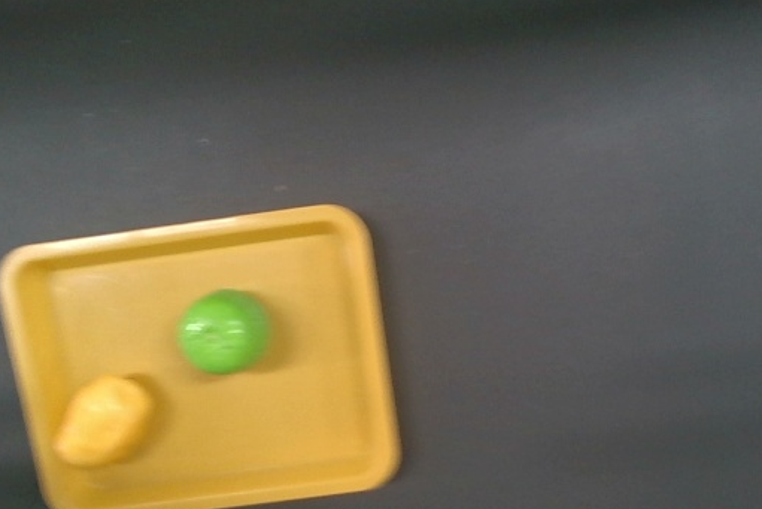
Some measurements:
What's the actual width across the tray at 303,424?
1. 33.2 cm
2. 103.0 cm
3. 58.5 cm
1
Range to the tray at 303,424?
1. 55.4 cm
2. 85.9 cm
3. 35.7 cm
1
